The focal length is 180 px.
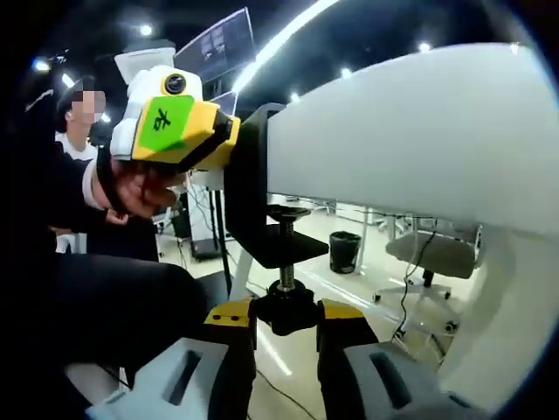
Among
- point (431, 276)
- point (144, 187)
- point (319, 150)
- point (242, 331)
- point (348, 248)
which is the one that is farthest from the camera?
point (348, 248)

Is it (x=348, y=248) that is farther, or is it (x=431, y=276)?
(x=348, y=248)

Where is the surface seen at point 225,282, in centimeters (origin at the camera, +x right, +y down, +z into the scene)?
(-41.2, 46.6, 109.5)

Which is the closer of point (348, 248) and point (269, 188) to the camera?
point (269, 188)

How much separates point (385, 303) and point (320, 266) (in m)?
0.687

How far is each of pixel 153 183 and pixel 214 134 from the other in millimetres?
117

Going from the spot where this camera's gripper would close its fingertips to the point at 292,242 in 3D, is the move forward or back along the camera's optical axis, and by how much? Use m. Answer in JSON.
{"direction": "back", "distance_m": 0.051}

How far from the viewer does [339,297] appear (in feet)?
3.486

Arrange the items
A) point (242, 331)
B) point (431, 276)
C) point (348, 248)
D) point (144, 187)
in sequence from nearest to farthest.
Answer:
point (242, 331), point (144, 187), point (431, 276), point (348, 248)

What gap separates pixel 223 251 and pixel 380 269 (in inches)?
48.78

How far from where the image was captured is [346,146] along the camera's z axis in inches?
1.21

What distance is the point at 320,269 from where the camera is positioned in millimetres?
1455

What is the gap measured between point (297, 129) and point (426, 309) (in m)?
1.228

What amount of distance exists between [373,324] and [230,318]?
0.986 metres

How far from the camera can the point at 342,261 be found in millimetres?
1366

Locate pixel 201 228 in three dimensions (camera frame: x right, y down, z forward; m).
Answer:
(-1.032, 0.210, 2.001)

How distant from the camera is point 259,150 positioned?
0.172 ft

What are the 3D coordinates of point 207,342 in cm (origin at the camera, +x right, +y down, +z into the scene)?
(-3.3, 5.3, 5.5)

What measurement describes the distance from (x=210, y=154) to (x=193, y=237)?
7.323 feet

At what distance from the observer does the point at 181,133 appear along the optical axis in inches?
1.72

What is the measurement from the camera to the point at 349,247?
1.327 meters

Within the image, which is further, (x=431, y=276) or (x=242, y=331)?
(x=431, y=276)

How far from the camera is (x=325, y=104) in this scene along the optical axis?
0.033 metres

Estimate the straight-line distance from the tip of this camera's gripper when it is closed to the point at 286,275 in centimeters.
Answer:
4.5

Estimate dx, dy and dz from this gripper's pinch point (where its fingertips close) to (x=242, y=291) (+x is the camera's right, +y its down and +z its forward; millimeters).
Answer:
(-221, 310, 633)

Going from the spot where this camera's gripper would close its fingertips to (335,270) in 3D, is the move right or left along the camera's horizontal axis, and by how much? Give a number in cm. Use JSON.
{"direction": "right", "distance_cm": 37.0}

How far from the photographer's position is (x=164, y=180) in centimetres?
12.9
